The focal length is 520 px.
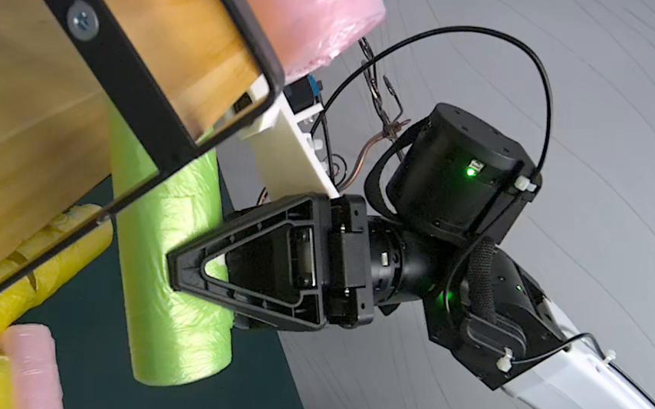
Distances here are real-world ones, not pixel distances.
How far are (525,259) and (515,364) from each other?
0.497 metres

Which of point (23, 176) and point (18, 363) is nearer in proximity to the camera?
point (23, 176)

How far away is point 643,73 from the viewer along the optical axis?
79.3cm

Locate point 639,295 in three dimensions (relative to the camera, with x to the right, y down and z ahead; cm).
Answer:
(40.3, 11.7, 74.8)

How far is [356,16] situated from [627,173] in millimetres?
714

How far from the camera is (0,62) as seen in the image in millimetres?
309

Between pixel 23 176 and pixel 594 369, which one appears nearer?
pixel 23 176

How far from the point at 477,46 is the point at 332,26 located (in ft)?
2.519

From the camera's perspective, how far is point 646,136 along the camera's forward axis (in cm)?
77.8

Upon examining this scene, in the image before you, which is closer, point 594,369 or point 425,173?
point 425,173

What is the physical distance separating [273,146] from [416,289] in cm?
12.8

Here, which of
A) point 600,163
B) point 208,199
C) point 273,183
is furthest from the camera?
point 600,163

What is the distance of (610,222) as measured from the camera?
775mm

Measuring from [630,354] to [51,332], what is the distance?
2.366ft

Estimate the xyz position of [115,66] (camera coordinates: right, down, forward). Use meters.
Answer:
(-0.049, -0.029, 0.115)

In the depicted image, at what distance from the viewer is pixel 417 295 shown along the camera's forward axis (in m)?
0.331

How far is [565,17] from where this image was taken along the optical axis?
0.845 metres

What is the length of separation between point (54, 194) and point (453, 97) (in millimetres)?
704

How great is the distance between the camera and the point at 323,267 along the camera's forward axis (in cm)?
24.9

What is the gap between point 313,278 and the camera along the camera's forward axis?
24.3cm

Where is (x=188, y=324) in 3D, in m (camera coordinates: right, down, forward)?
(-0.060, 0.048, 0.209)

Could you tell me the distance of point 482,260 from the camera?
0.324 metres

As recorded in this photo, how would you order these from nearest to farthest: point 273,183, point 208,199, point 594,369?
point 208,199 < point 273,183 < point 594,369
